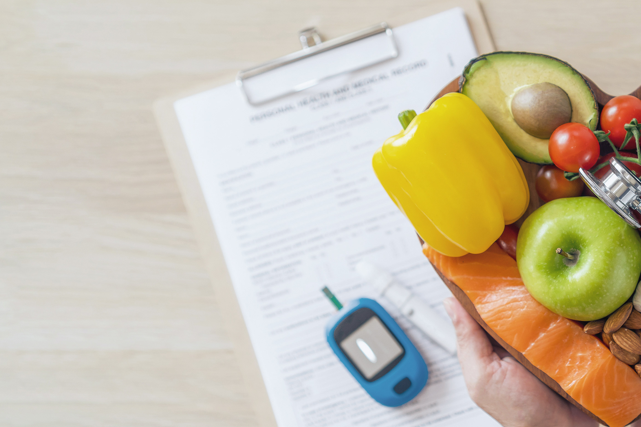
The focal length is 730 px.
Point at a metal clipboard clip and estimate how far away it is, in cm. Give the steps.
Location: (316, 63)
Edge pixels: (238, 88), (395, 36)
Span in the image = √((395 - 238)² + (88 - 36)²) = 165 px
Physical span ≈ 11.0 cm
Distance = focal length × physical span / span in the image = 730 × 11.0 / 165 = 48.7 cm
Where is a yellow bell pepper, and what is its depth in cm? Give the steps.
Location: (453, 177)
Edge pixels: (412, 112), (493, 242)
Span in the image = √((493 - 412)² + (242 - 112)²) = 153 px
Physical span ≈ 7.9 cm
Distance = focal length × physical span / span in the image = 730 × 7.9 / 153 = 37.7 cm
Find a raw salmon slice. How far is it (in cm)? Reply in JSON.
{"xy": [547, 337], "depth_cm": 38.1}
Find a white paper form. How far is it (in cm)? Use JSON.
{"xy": [319, 241], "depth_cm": 48.8}
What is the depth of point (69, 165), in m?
0.495
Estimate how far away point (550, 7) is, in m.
0.479
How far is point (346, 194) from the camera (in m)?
0.488
